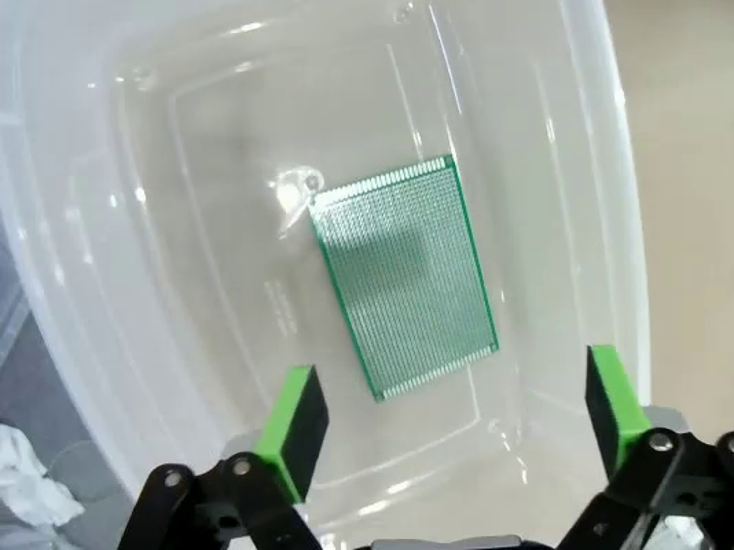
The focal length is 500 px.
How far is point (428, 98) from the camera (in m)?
0.258
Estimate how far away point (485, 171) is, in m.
0.275
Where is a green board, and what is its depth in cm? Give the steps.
Position in the image: (404, 277)
Endpoints: (338, 301), (477, 256)
Size in the image = √((477 − 338)² + (301 − 256)²) = 146 px
Real size ≈ 8.2 cm
Depth = focal length × real size ÷ size in the image = 500 × 8.2 ÷ 146 = 28.1 cm
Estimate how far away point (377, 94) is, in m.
0.247
